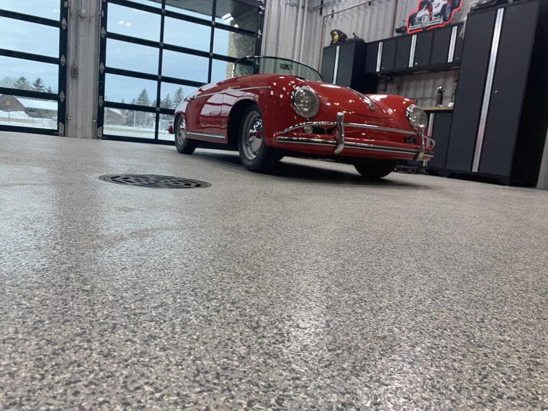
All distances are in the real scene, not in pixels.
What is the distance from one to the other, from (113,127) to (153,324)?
9558 millimetres

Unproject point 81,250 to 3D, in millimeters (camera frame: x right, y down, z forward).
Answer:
(-457, 107, 948)

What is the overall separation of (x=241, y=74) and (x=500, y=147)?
3.61 meters

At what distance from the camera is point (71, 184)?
1.89 meters

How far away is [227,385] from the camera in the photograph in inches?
19.0

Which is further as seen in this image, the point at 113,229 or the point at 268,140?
the point at 268,140

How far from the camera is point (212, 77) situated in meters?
9.98

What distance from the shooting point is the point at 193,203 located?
5.64 feet

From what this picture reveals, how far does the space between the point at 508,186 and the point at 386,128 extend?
113 inches

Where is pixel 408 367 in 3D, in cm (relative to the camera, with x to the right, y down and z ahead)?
(19, 23, 56)

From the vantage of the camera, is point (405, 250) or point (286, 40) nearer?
point (405, 250)

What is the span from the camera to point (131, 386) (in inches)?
18.3

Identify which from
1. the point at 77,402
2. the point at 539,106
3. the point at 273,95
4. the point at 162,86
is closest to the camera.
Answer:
the point at 77,402

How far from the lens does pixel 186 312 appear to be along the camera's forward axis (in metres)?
0.67

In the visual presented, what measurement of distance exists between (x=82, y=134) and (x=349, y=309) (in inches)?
376

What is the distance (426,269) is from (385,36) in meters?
8.56

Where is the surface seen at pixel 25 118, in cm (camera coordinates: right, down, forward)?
(-531, -186, 853)

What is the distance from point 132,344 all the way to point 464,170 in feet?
20.0

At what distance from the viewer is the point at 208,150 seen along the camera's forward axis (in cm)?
692

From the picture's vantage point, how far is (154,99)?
9.46 meters

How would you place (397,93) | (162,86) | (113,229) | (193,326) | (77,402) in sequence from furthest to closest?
(162,86) → (397,93) → (113,229) → (193,326) → (77,402)

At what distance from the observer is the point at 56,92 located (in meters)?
8.78
